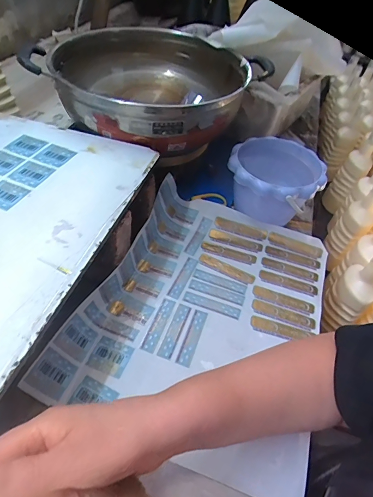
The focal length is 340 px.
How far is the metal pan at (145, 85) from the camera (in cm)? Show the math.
Endpoints: (23, 48), (234, 117)
Real span ~ 38.5 cm
Span in the image = sqrt((234 - 23)**2 + (117 - 48)**2) = 222 px
Depth = focal length * real span / span in the image = 340 * 38.5 / 222 = 59.0 cm
